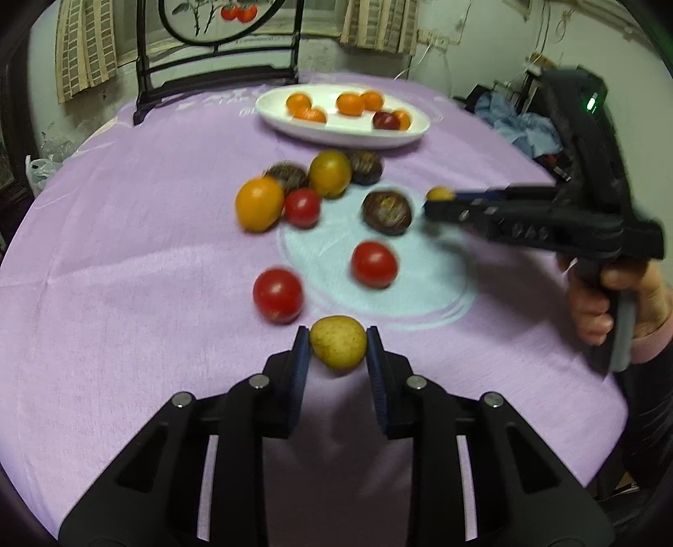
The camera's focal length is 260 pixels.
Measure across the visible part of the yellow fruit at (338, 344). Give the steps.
Physical size: about 2.7 cm
Edge pixels: (335, 315), (341, 373)
Size in pixels = sqrt((341 - 335)^2 + (373 - 315)^2) = 58 px
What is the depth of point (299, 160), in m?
0.251
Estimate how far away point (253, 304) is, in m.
0.145
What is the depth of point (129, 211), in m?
0.178
